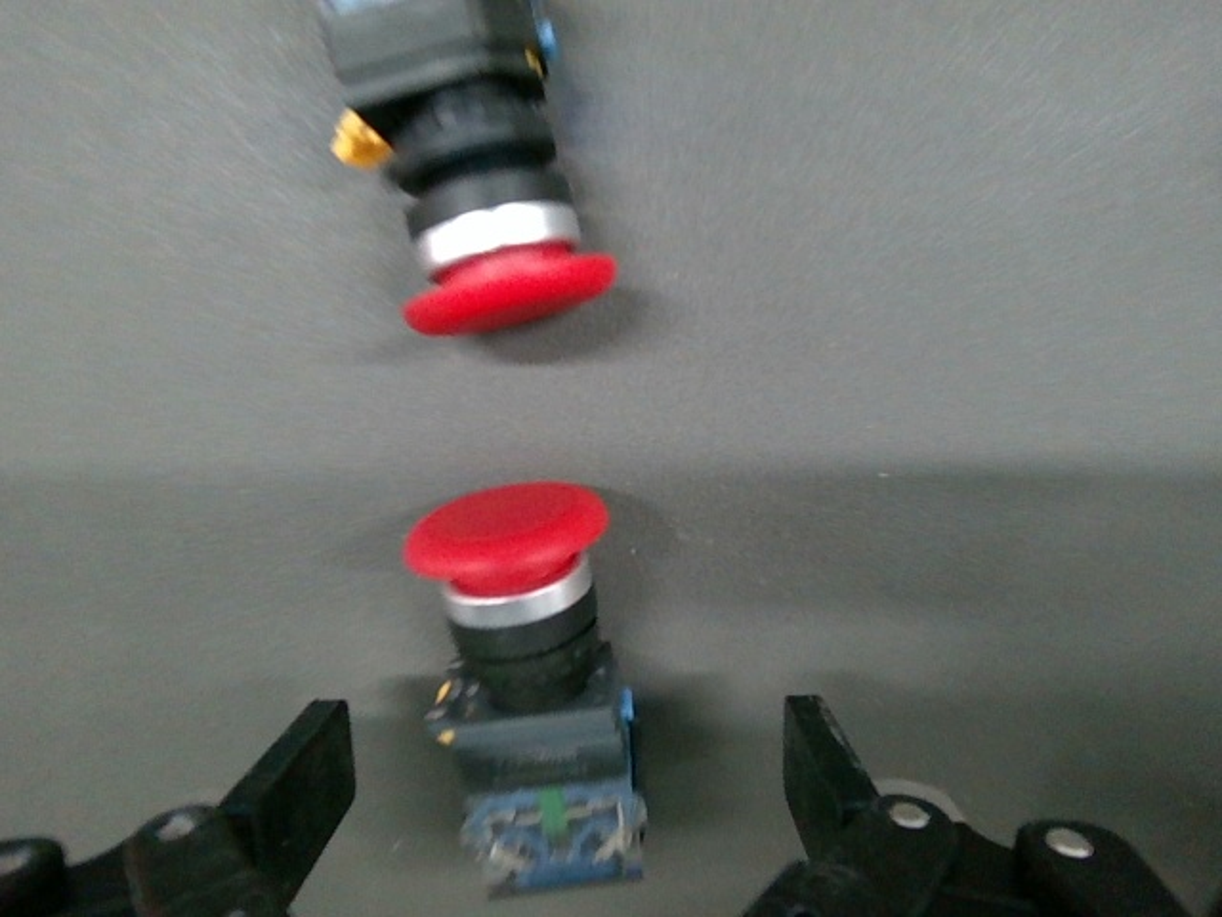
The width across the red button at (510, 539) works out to 38 millimetres.
